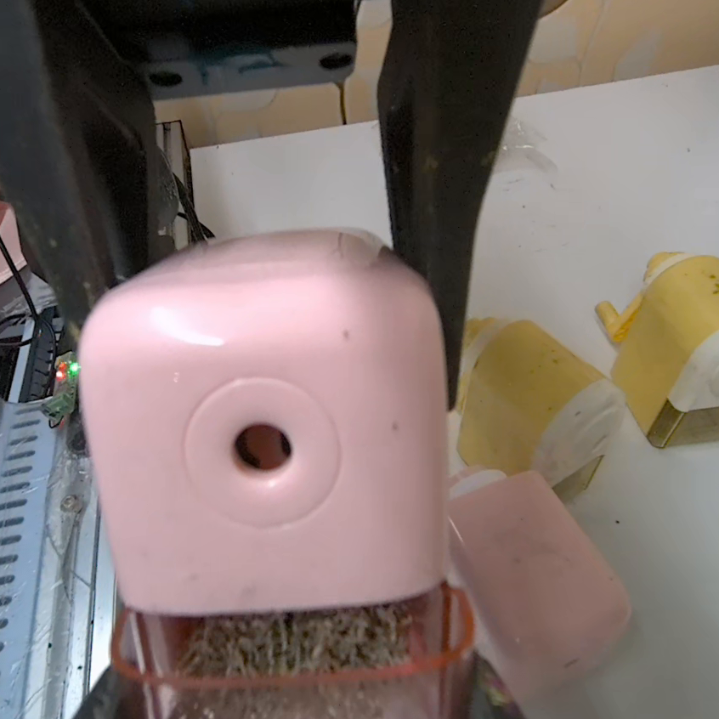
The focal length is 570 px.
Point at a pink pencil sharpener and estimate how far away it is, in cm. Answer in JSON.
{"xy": [263, 387], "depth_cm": 7.7}
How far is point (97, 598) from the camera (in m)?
0.292
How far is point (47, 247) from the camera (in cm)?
9.4
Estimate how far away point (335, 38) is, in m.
0.109
